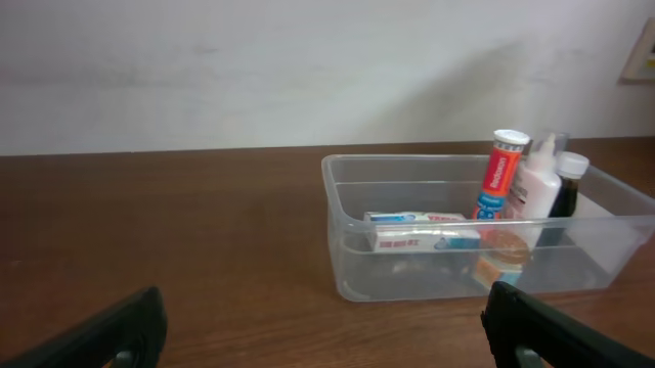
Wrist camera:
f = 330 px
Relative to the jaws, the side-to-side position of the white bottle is 22.4 cm to the right.
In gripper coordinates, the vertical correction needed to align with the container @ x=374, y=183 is 9.6 cm down.
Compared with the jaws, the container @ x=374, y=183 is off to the right.
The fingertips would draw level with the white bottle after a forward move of 24.7 cm.
